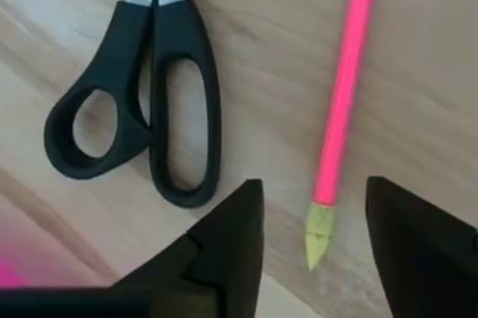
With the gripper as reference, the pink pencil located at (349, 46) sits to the right.
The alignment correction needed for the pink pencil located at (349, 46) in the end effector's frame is 1.6 centimetres right and 2.7 centimetres up.
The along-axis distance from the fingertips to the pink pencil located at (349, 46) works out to 5.2 centimetres.
